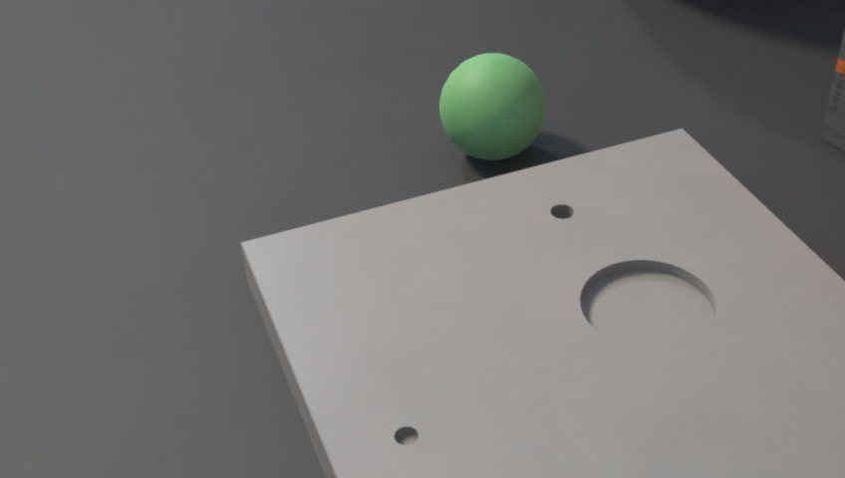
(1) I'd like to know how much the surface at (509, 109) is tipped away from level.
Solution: 63°
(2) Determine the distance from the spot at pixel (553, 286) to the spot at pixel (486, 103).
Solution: 92 mm
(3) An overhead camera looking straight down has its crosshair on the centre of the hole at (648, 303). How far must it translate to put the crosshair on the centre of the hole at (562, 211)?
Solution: 55 mm
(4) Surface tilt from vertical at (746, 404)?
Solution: 90°
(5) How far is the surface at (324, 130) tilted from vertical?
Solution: 90°
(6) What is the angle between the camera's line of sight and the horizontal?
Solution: 39°
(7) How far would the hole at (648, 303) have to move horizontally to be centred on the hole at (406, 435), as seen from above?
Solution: 94 mm
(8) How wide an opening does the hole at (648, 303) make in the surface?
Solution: 44 mm
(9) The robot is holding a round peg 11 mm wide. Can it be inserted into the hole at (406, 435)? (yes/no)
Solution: No
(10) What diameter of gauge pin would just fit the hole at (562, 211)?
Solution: 8 mm
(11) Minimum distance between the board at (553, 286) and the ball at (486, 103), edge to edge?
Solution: 18 mm
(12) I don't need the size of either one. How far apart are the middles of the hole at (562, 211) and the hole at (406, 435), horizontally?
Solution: 117 mm
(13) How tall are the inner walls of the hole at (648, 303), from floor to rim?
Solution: 5 mm
